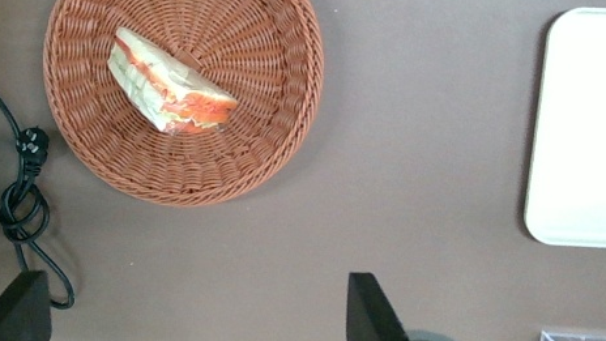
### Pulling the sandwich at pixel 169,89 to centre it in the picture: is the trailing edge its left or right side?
left

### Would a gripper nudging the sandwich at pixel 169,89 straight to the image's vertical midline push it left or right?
right

